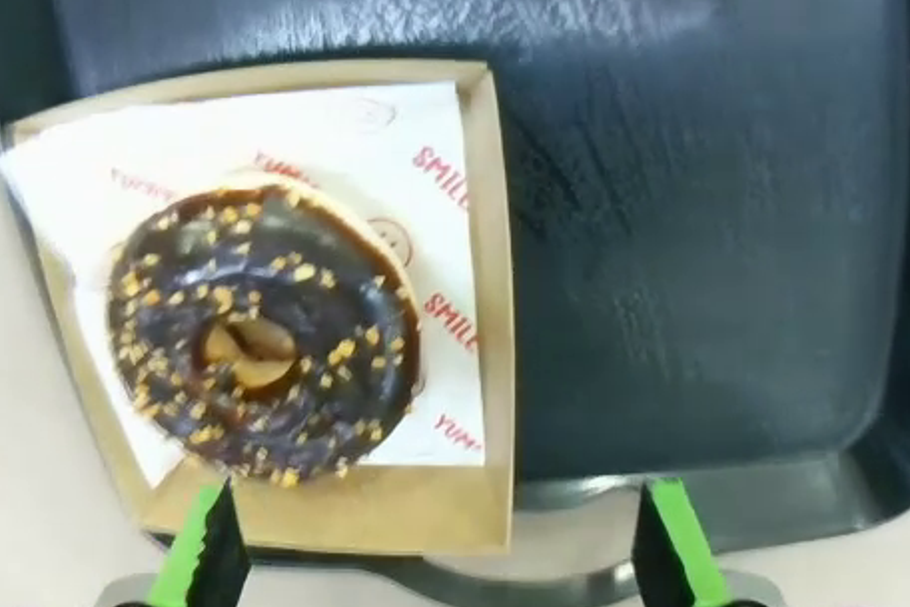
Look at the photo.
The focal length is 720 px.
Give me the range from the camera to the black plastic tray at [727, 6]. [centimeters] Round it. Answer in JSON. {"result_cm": 17}
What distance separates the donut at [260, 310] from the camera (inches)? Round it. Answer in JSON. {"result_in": 7}
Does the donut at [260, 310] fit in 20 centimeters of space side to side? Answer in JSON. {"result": true}
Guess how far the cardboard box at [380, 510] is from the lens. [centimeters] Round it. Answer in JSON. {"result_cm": 22}
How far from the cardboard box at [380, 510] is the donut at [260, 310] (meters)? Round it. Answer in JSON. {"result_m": 0.08}
